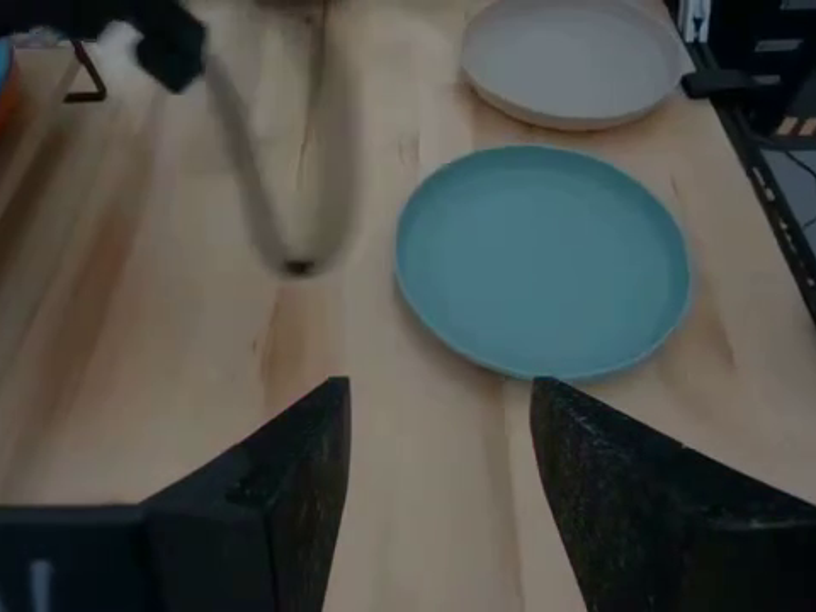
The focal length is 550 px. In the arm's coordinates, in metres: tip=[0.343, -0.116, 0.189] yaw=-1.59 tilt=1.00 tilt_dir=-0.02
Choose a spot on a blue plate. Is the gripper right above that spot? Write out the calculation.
Blue plate: pixel (544, 272)
Spot straight below the gripper: (425, 598)
Gap right in the image ≈ 0.085 m
Gap up in the image ≈ 0.194 m
Image right, in the arm's axes = (cos(yaw), sin(yaw)) = (cos(-1.59), sin(-1.59)) = (-0.019, -1.000)
Image up, in the arm's axes = (-sin(yaw), cos(yaw)) = (1.000, -0.019)
Move = gap right · image right + gap up · image up = 0.085 · (-0.019, -1.000) + 0.194 · (1.000, -0.019) = (0.192, -0.089) m
Target = tip + move = (0.343, -0.116) + (0.192, -0.089) = (0.535, -0.205) m
Distance to move = √(0.192² + (-0.089)²) = 0.212 m
Lined up (within 0.02 m)? 0.212 ≥ 0.02, so no
